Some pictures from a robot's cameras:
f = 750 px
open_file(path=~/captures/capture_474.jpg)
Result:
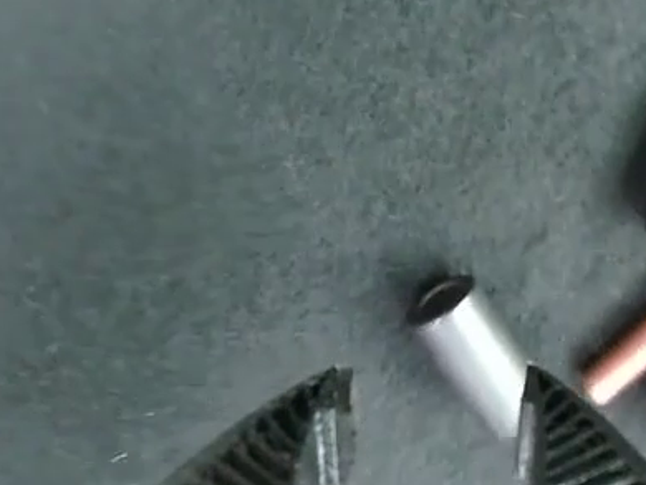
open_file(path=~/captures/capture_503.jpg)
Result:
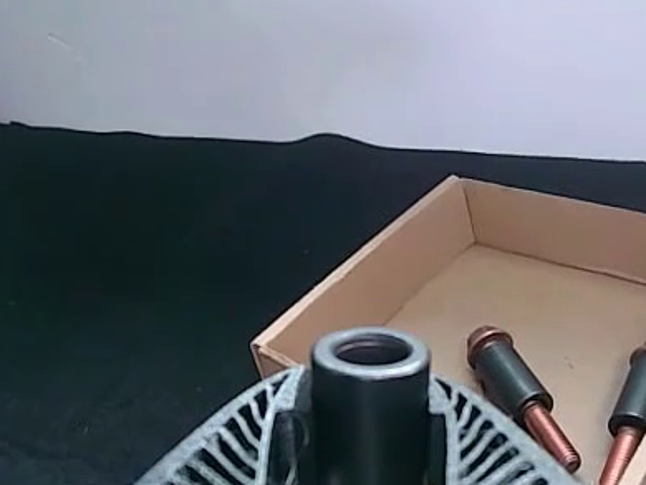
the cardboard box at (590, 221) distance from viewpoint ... 341 mm
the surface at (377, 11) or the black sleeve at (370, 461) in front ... The black sleeve at (370, 461)
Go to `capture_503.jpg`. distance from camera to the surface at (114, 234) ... 500 mm
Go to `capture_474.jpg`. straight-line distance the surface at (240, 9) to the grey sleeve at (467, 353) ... 86 mm
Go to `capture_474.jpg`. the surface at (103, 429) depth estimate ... 177 mm
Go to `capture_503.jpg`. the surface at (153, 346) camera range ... 388 mm
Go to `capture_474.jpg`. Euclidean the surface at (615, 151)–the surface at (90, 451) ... 139 mm
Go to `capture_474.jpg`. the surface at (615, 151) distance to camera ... 168 mm
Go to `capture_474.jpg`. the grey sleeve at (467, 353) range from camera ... 163 mm
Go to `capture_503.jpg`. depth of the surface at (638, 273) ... 336 mm
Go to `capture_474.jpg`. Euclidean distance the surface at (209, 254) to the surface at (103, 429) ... 49 mm
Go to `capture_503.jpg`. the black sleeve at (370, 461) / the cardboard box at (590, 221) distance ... 255 mm
